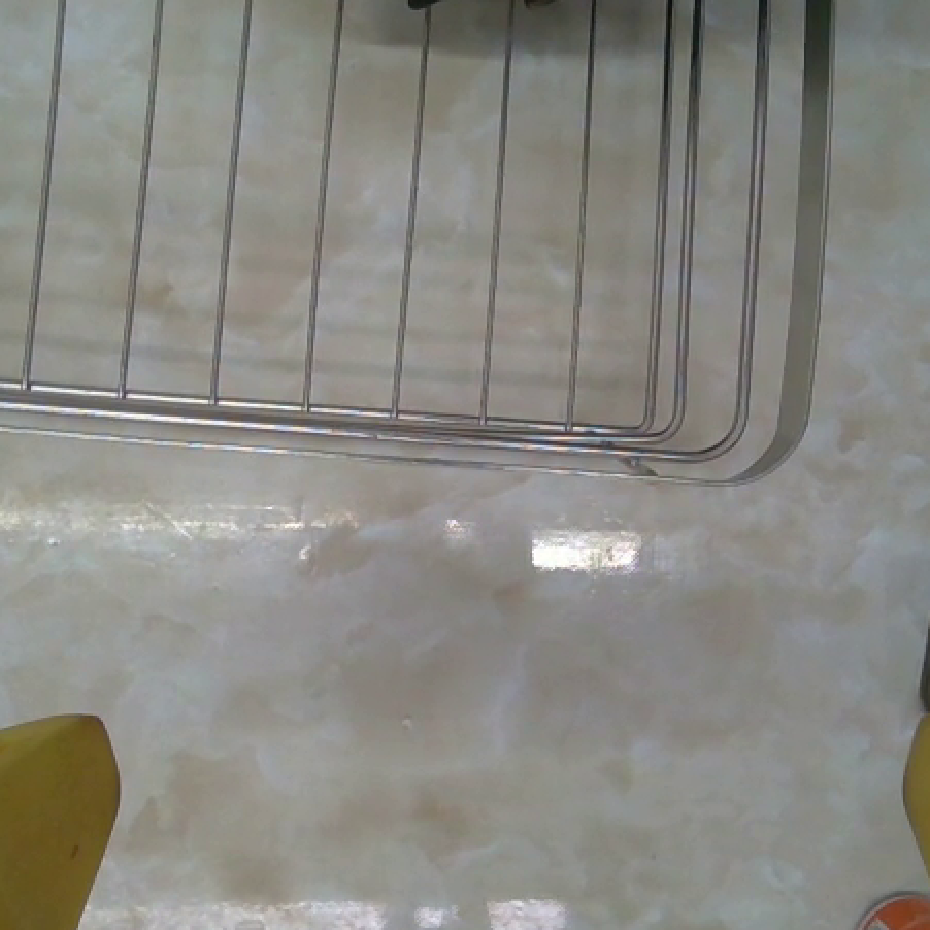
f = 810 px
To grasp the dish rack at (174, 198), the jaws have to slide left.
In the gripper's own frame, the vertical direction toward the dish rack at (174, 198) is up.
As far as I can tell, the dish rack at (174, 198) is 29.3cm from the camera.
